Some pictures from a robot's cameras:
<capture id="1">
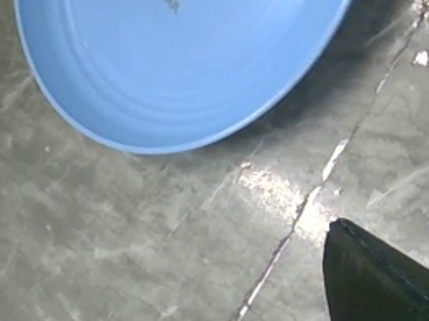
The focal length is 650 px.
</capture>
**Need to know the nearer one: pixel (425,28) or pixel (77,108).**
pixel (425,28)

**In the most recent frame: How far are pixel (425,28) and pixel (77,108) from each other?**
around 165 millimetres

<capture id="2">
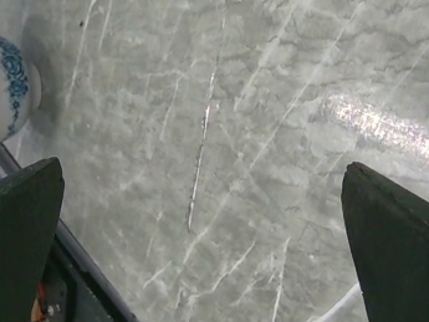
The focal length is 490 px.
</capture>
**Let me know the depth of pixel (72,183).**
around 456 millimetres

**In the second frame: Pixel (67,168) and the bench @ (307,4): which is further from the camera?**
pixel (67,168)

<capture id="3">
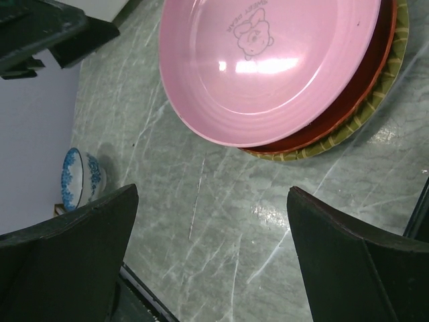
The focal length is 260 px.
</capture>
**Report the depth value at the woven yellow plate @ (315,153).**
around 204 millimetres

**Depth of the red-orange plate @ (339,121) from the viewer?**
around 177 millimetres

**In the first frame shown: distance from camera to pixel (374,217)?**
around 258 millimetres

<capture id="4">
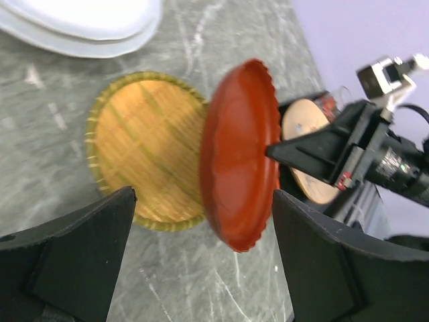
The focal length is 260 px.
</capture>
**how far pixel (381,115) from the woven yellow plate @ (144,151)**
around 250 millimetres

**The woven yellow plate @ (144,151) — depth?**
around 282 millimetres

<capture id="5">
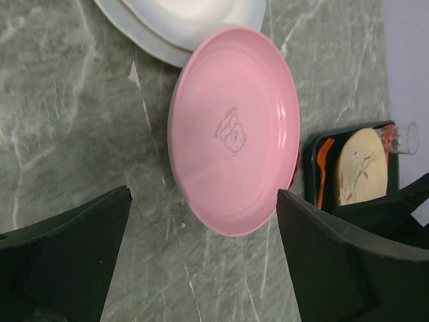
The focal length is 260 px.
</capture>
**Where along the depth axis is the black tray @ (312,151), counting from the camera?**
around 387 millimetres

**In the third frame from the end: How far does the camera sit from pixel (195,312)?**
around 319 millimetres

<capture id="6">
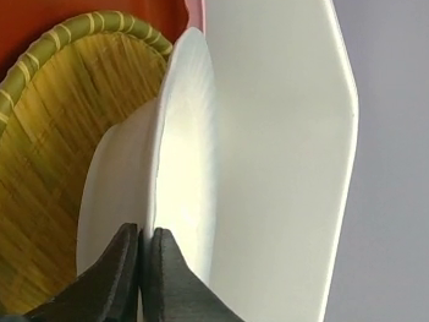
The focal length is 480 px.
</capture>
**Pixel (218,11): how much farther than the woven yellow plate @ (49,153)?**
around 132 millimetres

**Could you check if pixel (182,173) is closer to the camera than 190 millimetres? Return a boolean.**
false

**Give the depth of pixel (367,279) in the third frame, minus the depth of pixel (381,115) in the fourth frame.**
-199 millimetres

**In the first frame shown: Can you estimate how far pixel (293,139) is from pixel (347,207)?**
around 37 millimetres

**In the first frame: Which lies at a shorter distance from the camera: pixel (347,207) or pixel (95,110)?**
pixel (347,207)

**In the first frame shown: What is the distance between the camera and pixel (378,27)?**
around 258 millimetres

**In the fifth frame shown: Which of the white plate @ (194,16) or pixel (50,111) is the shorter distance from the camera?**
pixel (50,111)

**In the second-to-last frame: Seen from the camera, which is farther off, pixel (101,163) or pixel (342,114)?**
pixel (342,114)

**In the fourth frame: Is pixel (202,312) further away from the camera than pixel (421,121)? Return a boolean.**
false

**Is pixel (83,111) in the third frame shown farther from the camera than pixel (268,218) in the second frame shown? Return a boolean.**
true

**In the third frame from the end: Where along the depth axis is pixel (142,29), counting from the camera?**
around 271 millimetres

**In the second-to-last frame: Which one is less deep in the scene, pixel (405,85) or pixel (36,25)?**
pixel (36,25)

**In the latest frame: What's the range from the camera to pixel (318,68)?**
around 353 millimetres

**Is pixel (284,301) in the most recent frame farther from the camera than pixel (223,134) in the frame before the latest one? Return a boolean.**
true

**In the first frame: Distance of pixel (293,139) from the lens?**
around 277 millimetres

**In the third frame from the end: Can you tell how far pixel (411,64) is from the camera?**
around 278 millimetres

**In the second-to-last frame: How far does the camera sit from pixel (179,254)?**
around 285 millimetres

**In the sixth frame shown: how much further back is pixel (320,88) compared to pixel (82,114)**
around 169 millimetres

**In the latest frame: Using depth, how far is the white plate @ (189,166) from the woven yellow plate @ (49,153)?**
around 90 millimetres

